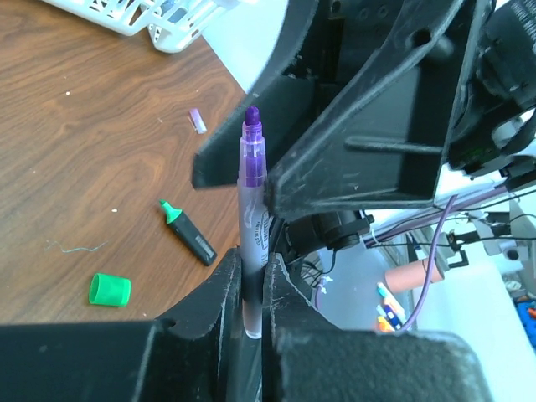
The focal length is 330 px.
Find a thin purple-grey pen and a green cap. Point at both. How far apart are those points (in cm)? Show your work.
Thin purple-grey pen: at (250, 193), depth ~ 10.9 cm
Green cap: at (110, 290), depth ~ 28.8 cm
Offset in the image plane ~ 16.0 cm
Depth offset = 28.8 - 10.9 = 17.9 cm
Total distance = sqrt(offset in the image plane**2 + depth offset**2) = sqrt(16.0**2 + 17.9**2) = 24.0 cm
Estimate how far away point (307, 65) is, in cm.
15.0
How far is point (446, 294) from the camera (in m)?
2.462
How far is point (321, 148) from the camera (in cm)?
10.7
